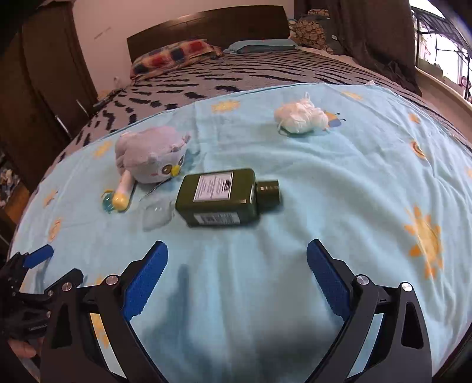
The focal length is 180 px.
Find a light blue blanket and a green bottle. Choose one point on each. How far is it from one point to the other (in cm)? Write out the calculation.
Light blue blanket: pixel (236, 307), depth ≈ 9.8 cm
Green bottle: pixel (228, 197), depth ≈ 13.2 cm
Offset in the image plane ≈ 6.9 cm
Depth offset = 13.2 - 9.8 = 3.4 cm
Total distance = sqrt(offset in the image plane^2 + depth offset^2) = sqrt(6.9^2 + 3.4^2) = 7.7 cm
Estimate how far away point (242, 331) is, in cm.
8.6
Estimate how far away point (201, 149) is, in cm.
22.2
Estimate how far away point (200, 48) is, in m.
0.946
